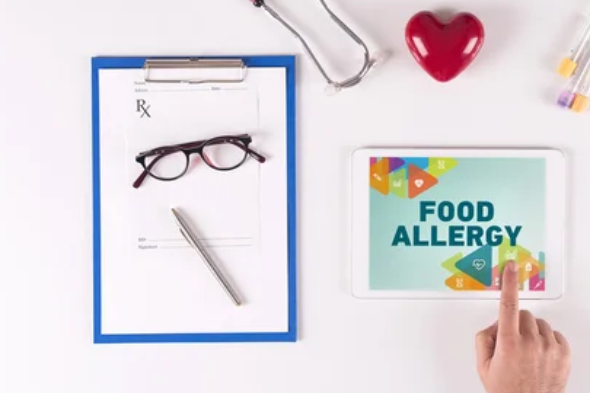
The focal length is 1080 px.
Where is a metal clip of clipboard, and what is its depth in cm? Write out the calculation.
Position in the image: (194, 67)
Edge pixels: (144, 72), (246, 70)
Size in pixels = √((246 - 144)² + (72 - 70)²) = 102 px
True size ≈ 11.3 cm
Depth = focal length · true size / size in pixels = 1080 · 11.3 / 102 = 119.6 cm
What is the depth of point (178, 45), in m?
1.21
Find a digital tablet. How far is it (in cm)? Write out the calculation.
Position in the image: (456, 221)
Edge pixels: (353, 224), (564, 219)
Size in pixels = √((564 - 353)² + (224 - 219)²) = 211 px
True size ≈ 23.8 cm
Depth = focal length · true size / size in pixels = 1080 · 23.8 / 211 = 121.8 cm
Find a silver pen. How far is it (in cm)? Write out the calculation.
Position in the image: (204, 256)
Edge pixels: (172, 208), (239, 306)
Size in pixels = √((239 - 172)² + (306 - 208)²) = 119 px
True size ≈ 13.2 cm
Depth = focal length · true size / size in pixels = 1080 · 13.2 / 119 = 119.8 cm
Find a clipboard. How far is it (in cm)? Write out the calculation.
Position in the image: (249, 194)
Edge pixels: (194, 60), (194, 342)
Size in pixels = 342 - 60 = 282 px
True size ≈ 31.7 cm
Depth = focal length · true size / size in pixels = 1080 · 31.7 / 282 = 121.4 cm
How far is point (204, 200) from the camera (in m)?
1.22
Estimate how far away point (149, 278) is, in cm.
122.0
